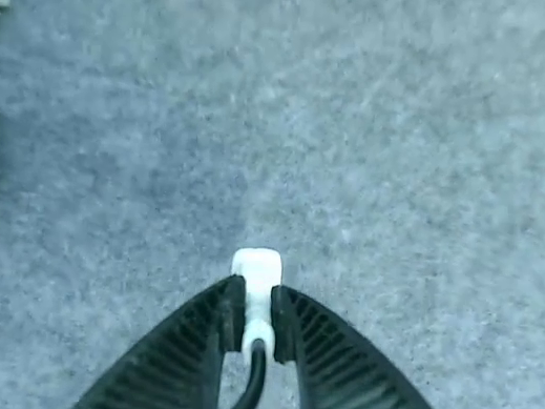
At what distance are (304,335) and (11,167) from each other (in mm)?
129

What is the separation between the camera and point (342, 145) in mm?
173

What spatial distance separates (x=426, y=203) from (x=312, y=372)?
97 mm

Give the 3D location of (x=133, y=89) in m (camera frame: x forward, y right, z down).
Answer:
(0.174, -0.050, -0.041)

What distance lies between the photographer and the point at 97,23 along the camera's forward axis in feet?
0.570

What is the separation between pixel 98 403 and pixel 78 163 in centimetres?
11.1

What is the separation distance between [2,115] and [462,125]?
16.7 centimetres

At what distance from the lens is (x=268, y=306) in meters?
0.130

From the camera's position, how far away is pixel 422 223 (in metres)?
0.173

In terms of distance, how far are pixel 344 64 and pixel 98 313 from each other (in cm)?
12.8

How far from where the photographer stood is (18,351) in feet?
0.585

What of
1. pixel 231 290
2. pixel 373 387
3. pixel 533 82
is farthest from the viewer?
pixel 533 82

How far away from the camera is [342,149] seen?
173mm

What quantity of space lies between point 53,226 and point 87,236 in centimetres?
1.3

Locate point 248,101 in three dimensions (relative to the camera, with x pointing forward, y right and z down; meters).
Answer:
(0.173, -0.009, -0.037)

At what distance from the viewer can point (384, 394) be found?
0.087m

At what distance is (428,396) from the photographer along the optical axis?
177 mm

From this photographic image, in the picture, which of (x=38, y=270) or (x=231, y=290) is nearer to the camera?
(x=231, y=290)

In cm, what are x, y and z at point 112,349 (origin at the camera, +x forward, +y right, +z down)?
(17.8, -5.9, 5.3)

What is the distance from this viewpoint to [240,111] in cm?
17.3

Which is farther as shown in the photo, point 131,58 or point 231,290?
point 131,58

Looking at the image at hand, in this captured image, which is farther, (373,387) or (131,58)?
(131,58)

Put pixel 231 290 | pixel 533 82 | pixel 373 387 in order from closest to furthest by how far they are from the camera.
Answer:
pixel 373 387
pixel 231 290
pixel 533 82
